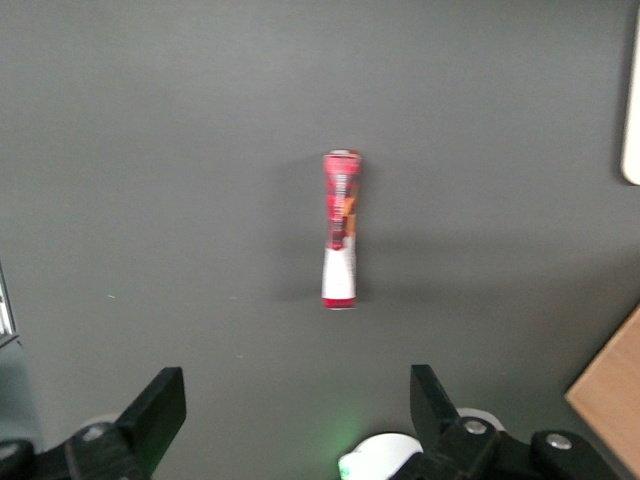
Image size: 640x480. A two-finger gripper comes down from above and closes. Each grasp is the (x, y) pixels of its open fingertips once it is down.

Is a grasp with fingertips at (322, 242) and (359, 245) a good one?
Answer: Yes

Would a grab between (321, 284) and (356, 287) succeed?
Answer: No

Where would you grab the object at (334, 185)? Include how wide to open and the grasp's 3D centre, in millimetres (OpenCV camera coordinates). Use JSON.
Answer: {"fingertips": [[321, 231], [358, 231]], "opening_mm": 50, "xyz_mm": [24, -19, 532]}

